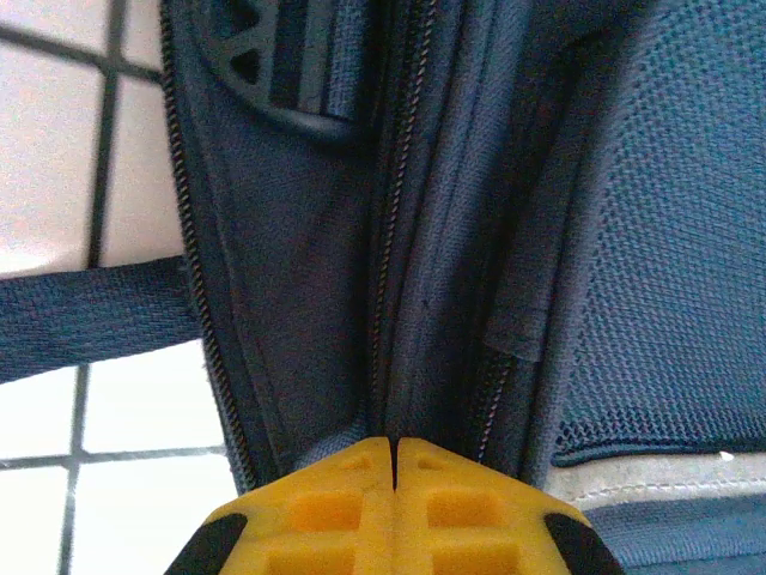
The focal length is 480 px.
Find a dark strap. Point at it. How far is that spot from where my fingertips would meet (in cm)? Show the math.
Where the fingertips would meet: pixel (387, 462), depth ≈ 9.4 cm
Dark strap: pixel (84, 318), depth ≈ 11.5 cm
Ahead = object depth - fingertip depth = 11.5 - 9.4 = 2.1 cm
Right of the fingertips ≈ -7.4 cm
Down from the fingertips ≈ -2.7 cm
Distance = √(ahead² + right² + down²) = √(2.1² + (-7.4)² + (-2.7)²) = 8.2 cm
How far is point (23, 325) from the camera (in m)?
0.109
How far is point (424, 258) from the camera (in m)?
0.086
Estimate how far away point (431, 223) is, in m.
0.085
